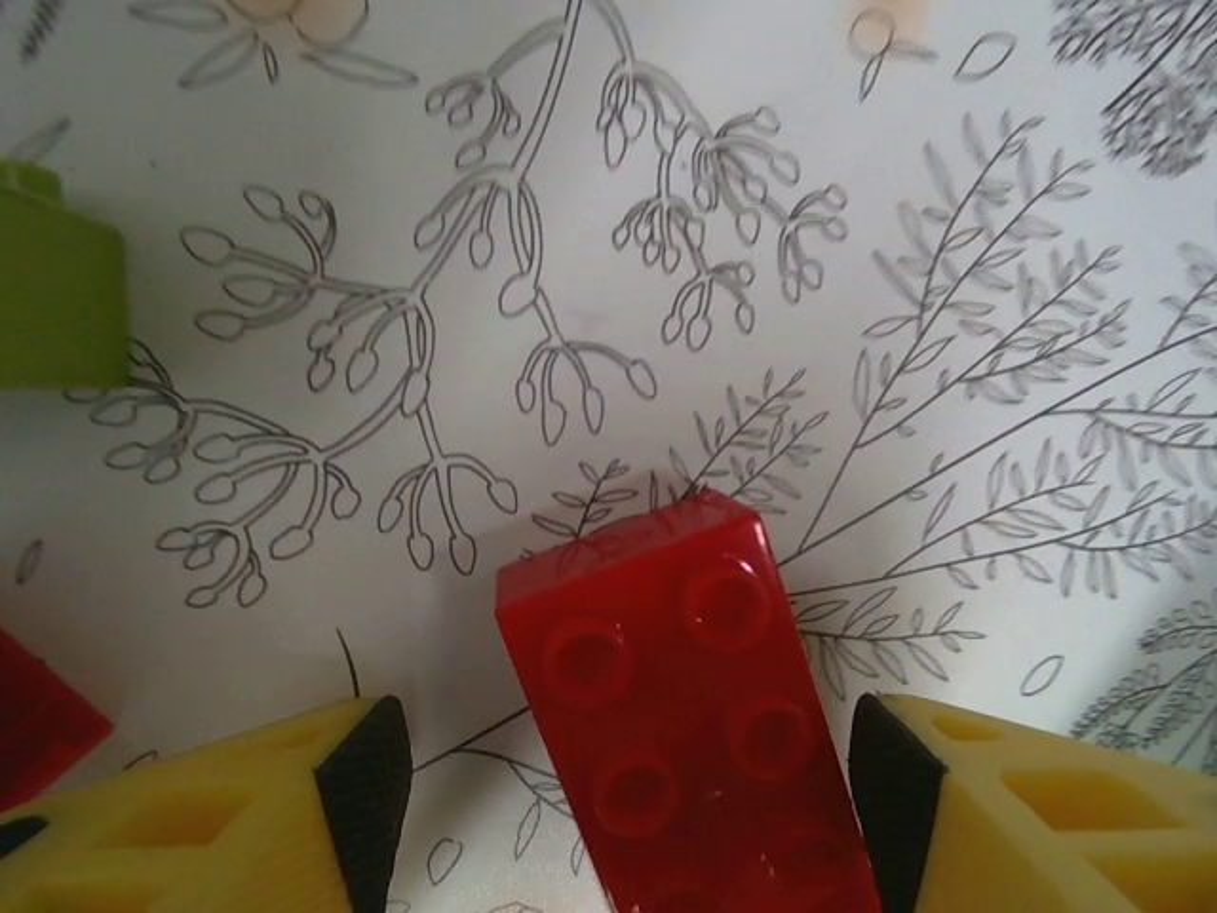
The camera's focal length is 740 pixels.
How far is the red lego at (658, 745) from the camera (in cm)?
8.4
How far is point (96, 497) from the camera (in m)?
0.09
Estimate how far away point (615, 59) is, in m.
0.09
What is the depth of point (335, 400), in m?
0.09
